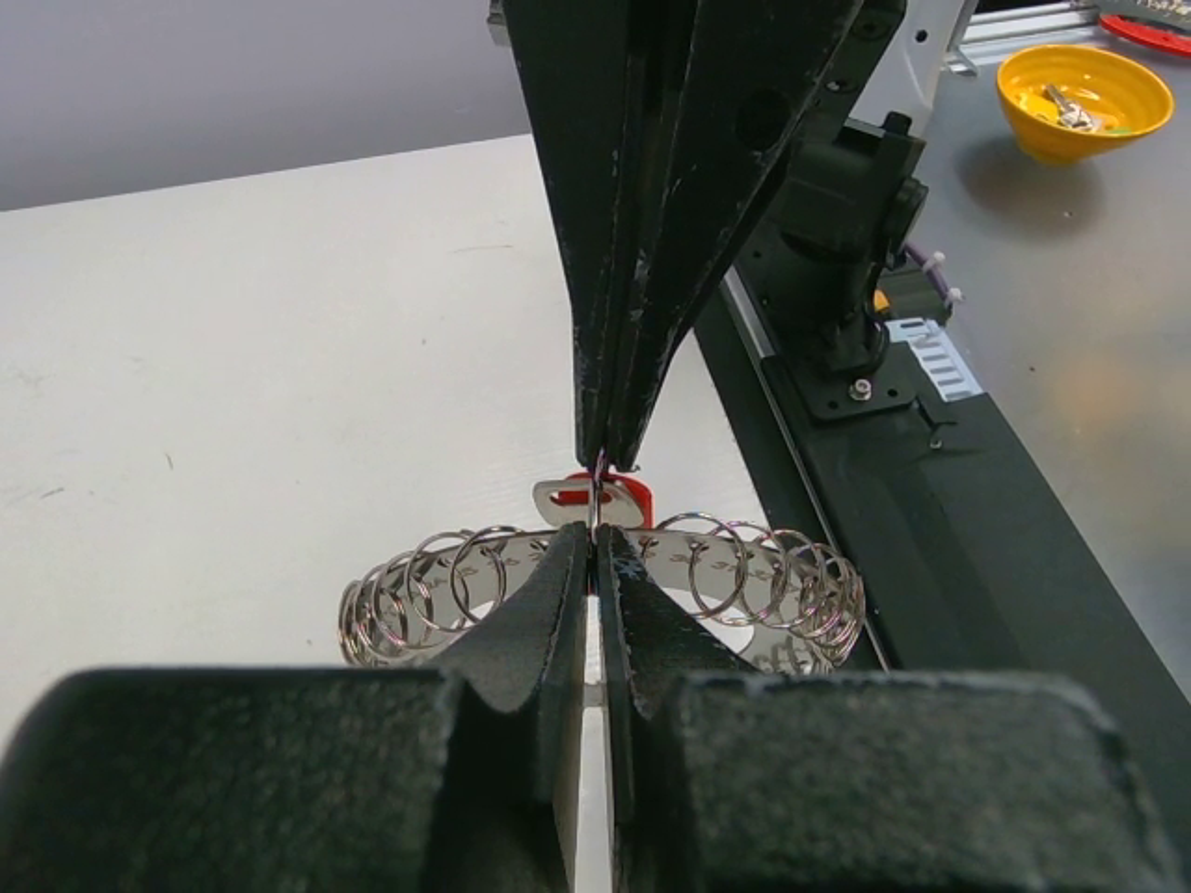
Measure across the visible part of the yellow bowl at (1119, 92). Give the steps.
Actual size ≈ 12.4 cm
Opposite edges: (1008, 120), (1151, 72)
Apparent size = √((1151 − 1008)² + (120 − 72)²) = 151 px
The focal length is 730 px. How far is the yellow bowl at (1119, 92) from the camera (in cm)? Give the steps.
Distance from the camera = focal length × actual size ÷ apparent size = 730 × 12.4 ÷ 151 = 59.9 cm
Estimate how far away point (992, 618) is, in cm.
37.9
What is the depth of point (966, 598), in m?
0.385
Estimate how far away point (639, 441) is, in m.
0.154
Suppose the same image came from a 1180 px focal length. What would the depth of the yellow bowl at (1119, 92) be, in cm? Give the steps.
Distance from the camera = focal length × actual size ÷ apparent size = 1180 × 12.4 ÷ 151 = 96.9 cm
